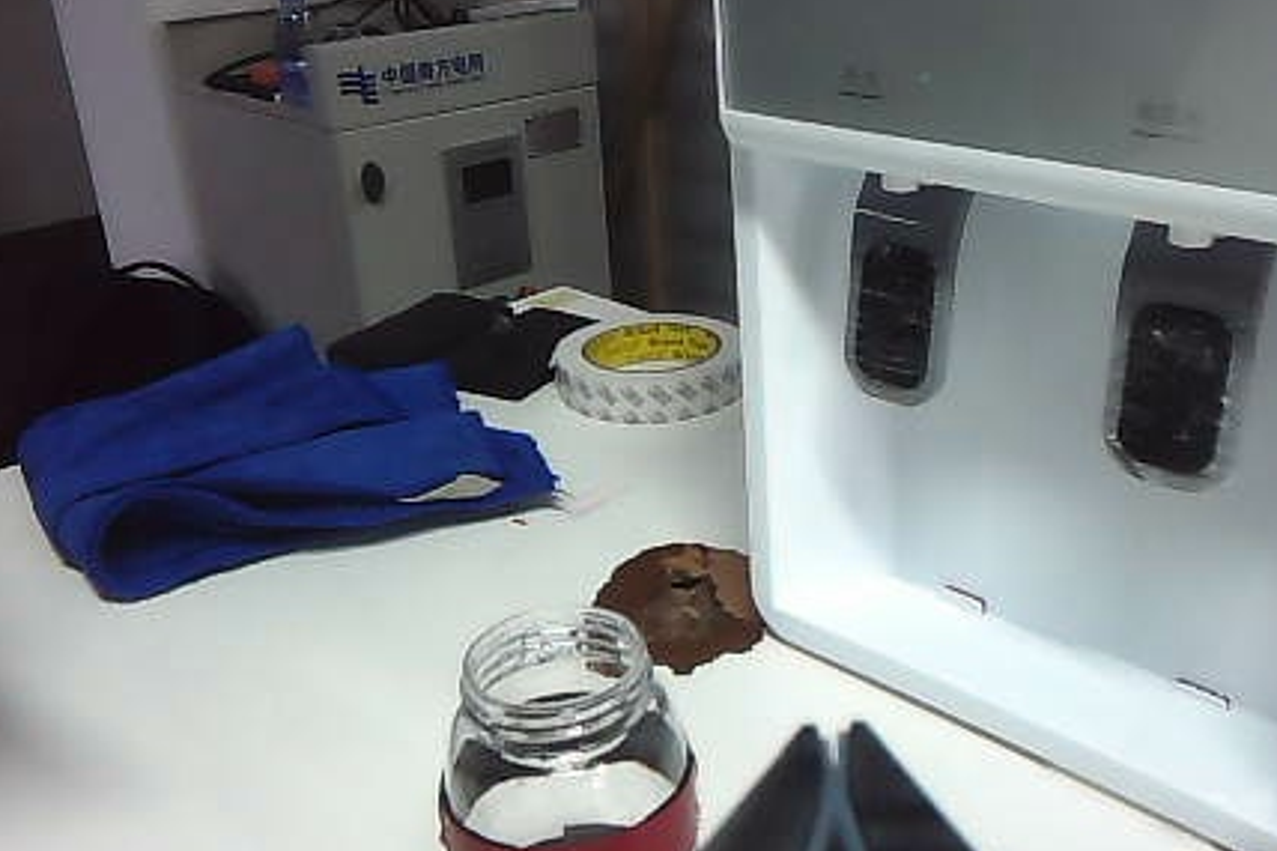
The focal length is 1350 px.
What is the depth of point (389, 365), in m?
0.779
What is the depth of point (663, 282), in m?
2.233
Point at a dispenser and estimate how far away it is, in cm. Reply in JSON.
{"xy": [1203, 55], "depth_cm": 33.1}
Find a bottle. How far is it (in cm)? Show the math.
Position in the image: (568, 801)
Edges: (442, 828), (698, 810)
Apparent span = √((698 - 442)² + (828 - 810)²) = 257 px
Real span ≈ 6.0 cm
Depth = focal length × real span / apparent span = 1350 × 6.0 / 257 = 31.5 cm
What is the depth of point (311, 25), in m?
1.987
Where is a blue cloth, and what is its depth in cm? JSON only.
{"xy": [258, 452], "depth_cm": 66.4}
